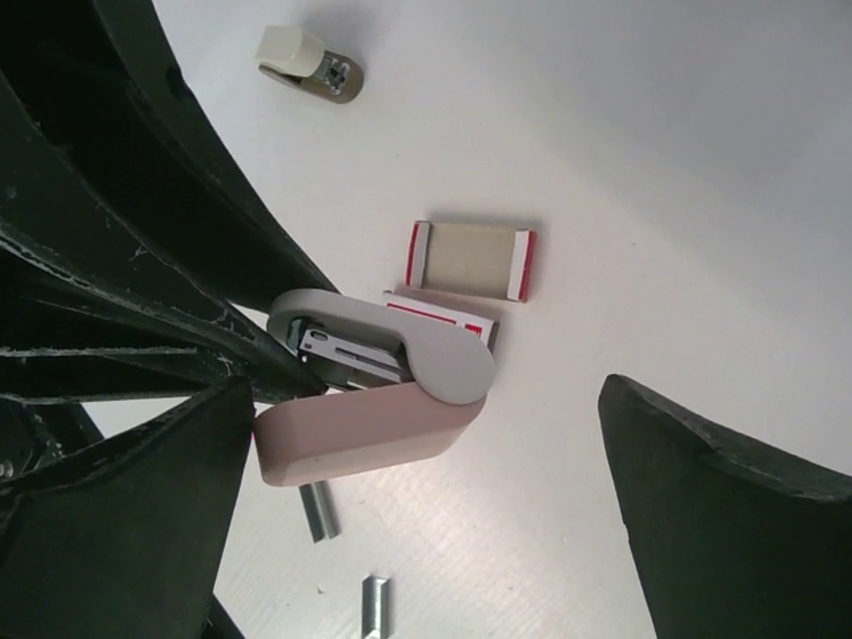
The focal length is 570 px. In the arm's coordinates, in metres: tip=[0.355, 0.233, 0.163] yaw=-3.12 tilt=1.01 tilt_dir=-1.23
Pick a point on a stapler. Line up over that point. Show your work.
Stapler: pixel (410, 366)
Where the gripper would land: (435, 384)
Error right in the image ≈ -0.008 m
Error up in the image ≈ 0.004 m
Image right, in the arm's axes = (cos(yaw), sin(yaw)) = (cos(-3.12), sin(-3.12)) = (-1.000, -0.022)
Image up, in the arm's axes = (-sin(yaw), cos(yaw)) = (0.022, -1.000)
Move = error right × image right + error up × image up = -0.008 × (-1.000, -0.022) + 0.004 × (0.022, -1.000) = (0.008, -0.004) m
Goal = tip + move = (0.355, 0.233) + (0.008, -0.004) = (0.363, 0.229) m
Distance to move = √(0.008² + (-0.004)²) = 0.009 m
Lined up to begin with (within 0.02 m)? 0.009 < 0.02, so yes
